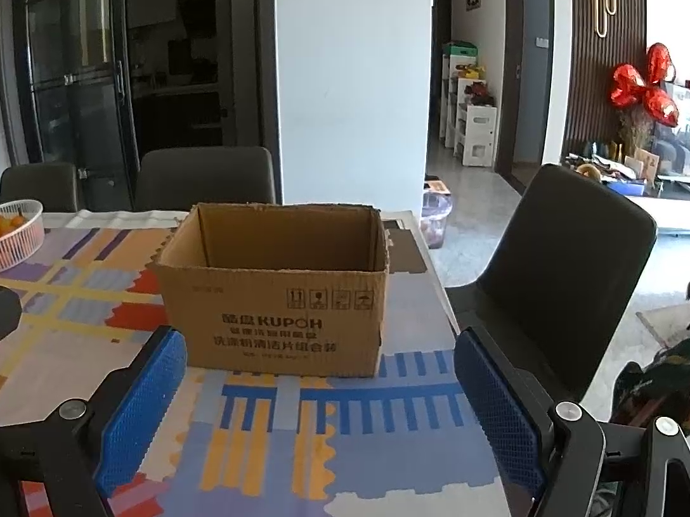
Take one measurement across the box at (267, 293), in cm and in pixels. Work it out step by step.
Actual size ≈ 20.7 cm
Edge pixels: (265, 374), (271, 204)
Size in pixels = √((271 − 265)² + (374 − 204)²) = 170 px
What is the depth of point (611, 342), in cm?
132.8
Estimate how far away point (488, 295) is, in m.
0.907
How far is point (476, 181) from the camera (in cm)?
323.5
